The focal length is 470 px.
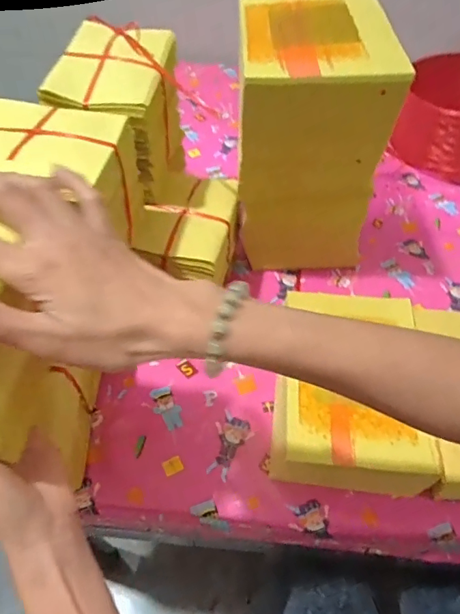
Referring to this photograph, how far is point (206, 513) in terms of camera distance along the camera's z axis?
1.633ft

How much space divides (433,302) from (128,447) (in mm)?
464

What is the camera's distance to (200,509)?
1.636 ft

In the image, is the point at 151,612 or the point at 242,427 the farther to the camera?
the point at 151,612

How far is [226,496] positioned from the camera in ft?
1.67

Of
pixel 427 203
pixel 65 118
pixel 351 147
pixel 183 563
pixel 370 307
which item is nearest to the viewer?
pixel 65 118

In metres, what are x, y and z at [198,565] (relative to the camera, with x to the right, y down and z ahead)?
(-0.069, 0.562, 1.016)

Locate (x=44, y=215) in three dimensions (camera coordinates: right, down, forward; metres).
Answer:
(-0.107, -0.053, 0.272)

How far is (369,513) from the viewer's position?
1.628 ft

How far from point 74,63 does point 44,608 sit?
51.7 centimetres

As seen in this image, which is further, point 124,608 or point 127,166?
point 124,608

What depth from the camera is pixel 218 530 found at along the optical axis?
1.721 feet

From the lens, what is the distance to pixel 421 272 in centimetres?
70.9

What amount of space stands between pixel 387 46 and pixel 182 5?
0.99m

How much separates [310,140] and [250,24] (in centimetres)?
15.9

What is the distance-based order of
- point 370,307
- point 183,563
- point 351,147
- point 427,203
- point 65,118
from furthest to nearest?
point 183,563, point 427,203, point 370,307, point 351,147, point 65,118

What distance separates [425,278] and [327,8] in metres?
0.39

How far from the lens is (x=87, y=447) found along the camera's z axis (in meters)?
0.52

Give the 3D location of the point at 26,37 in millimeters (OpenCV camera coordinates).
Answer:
(-531, -703, 1222)

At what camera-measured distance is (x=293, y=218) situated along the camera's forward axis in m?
0.61

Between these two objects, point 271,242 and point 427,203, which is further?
point 427,203

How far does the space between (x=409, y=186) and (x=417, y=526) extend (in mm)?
586

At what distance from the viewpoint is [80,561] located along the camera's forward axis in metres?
0.32
